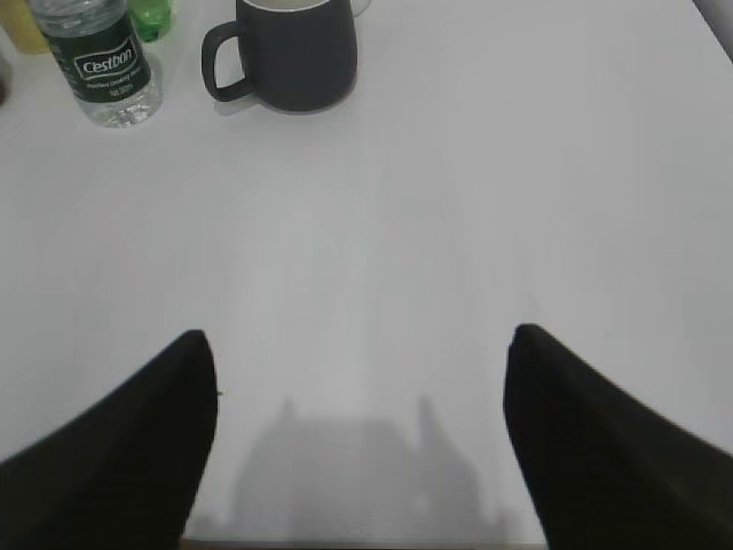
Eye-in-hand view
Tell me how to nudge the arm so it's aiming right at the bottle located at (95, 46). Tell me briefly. Roughly 168 mm to the left and 44 mm up.
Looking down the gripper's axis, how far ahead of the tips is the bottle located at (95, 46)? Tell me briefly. The bottle located at (95, 46) is 294 mm ahead.
